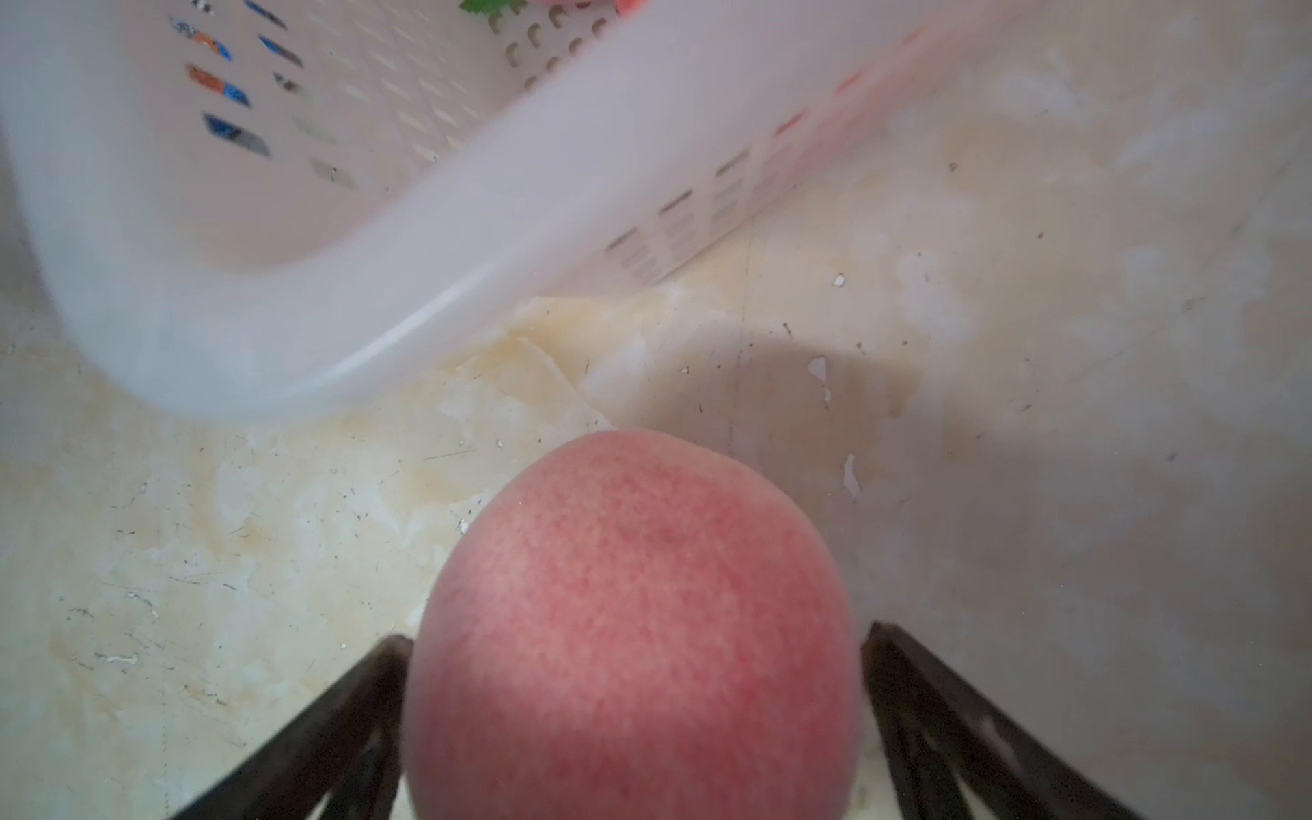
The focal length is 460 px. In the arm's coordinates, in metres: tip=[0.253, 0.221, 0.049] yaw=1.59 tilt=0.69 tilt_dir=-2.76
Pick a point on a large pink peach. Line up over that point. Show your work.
Large pink peach: pixel (635, 676)
Going straight down, the gripper lands at: (682, 609)
Gap right in the image ≈ 0.010 m (measured in the arm's xy plane; from this camera angle, the point appears left of the landing spot)
Gap up in the image ≈ 0.012 m (measured in the arm's xy plane; from this camera angle, the point appears below the landing spot)
Image right, in the arm's axes = (cos(yaw), sin(yaw)) = (cos(1.59), sin(1.59)) = (-0.019, 1.000)
Image up, in the arm's axes = (-sin(yaw), cos(yaw)) = (-1.000, -0.019)
Move = gap right × image right + gap up × image up = 0.010 × (-0.019, 1.000) + 0.012 × (-1.000, -0.019) = (-0.012, 0.010) m
Target = tip + move = (0.253, 0.221) + (-0.012, 0.010) = (0.241, 0.231) m
Distance to move = √((-0.012)² + 0.010²) = 0.016 m
Lined up before moving (within 0.02 m)? 0.016 < 0.02, so yes
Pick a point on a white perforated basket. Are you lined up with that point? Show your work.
White perforated basket: pixel (216, 112)
Going straight down, the gripper lands at: (682, 609)
Gap right in the image ≈ -0.046 m
Gap up in the image ≈ 0.081 m
Image right, in the arm's axes = (cos(yaw), sin(yaw)) = (cos(1.59), sin(1.59)) = (-0.019, 1.000)
Image up, in the arm's axes = (-sin(yaw), cos(yaw)) = (-1.000, -0.019)
Move = gap right × image right + gap up × image up = -0.046 × (-0.019, 1.000) + 0.081 × (-1.000, -0.019) = (-0.080, -0.048) m
Target = tip + move = (0.253, 0.221) + (-0.080, -0.048) = (0.173, 0.173) m
Distance to move = √((-0.080)² + (-0.048)²) = 0.093 m
Lined up (within 0.02 m)? 0.093 ≥ 0.02, so no
